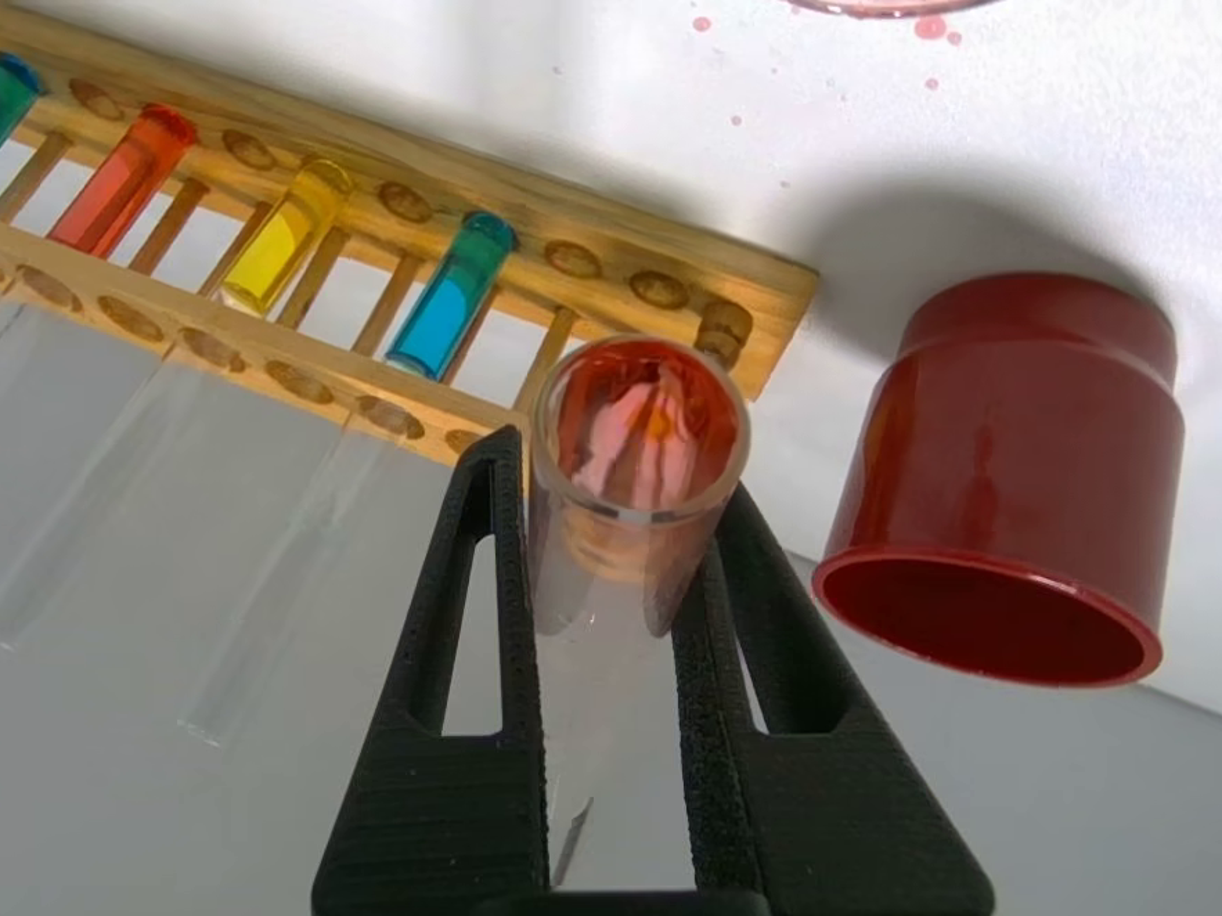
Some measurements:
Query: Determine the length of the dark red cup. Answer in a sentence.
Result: Taking its longest dimension, the dark red cup measures about 0.115 m.
